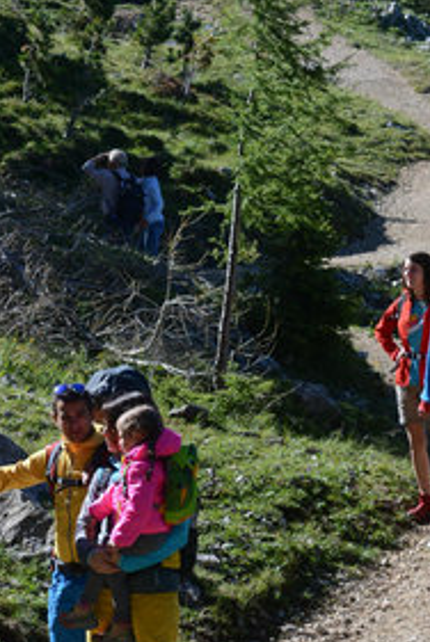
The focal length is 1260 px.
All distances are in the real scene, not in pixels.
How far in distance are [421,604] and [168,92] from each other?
21.5 metres

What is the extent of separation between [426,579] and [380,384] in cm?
631

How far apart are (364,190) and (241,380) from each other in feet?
42.4

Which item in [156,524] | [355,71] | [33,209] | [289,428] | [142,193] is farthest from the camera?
[355,71]

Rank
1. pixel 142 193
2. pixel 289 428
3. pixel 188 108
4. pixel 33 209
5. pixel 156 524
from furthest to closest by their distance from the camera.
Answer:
pixel 188 108
pixel 142 193
pixel 33 209
pixel 289 428
pixel 156 524

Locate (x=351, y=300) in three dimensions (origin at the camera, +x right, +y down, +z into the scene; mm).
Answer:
(1707, -271, 16108)

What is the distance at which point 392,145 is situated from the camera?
29277mm

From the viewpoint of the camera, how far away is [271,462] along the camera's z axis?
11730 mm

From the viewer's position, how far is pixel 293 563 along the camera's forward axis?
382 inches

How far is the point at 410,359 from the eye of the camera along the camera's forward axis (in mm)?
10747

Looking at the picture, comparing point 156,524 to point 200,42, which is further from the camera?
point 200,42

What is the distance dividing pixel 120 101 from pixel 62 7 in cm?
744

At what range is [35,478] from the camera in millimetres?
6191

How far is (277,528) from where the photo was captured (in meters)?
10.3

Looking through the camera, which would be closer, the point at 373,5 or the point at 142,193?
the point at 142,193

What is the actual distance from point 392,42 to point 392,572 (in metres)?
31.8

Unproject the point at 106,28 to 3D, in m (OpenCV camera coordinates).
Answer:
(-2.65, -7.18, 30.30)

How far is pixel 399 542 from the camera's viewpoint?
425 inches

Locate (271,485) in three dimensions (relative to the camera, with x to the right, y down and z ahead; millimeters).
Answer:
(476, 1420, 11124)

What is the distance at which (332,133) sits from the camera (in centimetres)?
2965

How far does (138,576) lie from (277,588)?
12.1 ft

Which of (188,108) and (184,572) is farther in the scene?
(188,108)

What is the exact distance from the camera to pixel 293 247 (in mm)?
15670
